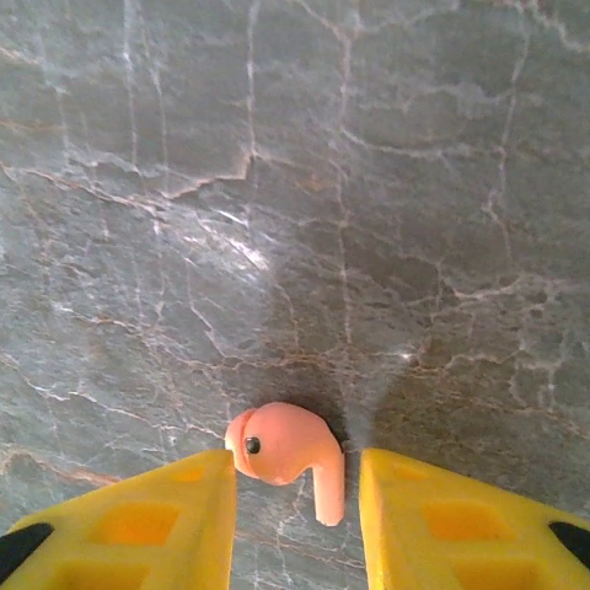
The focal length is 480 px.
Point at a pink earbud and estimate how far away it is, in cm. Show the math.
Pixel: (279, 439)
Endpoints: (236, 417), (344, 484)
Size in pixels = sqrt((344 - 236)**2 + (484 - 417)**2) = 127 px
True size ~ 2.6 cm
Depth = focal length * true size / size in pixels = 480 * 2.6 / 127 = 9.8 cm
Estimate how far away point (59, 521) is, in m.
0.064
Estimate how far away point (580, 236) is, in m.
0.065
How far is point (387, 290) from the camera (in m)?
0.079
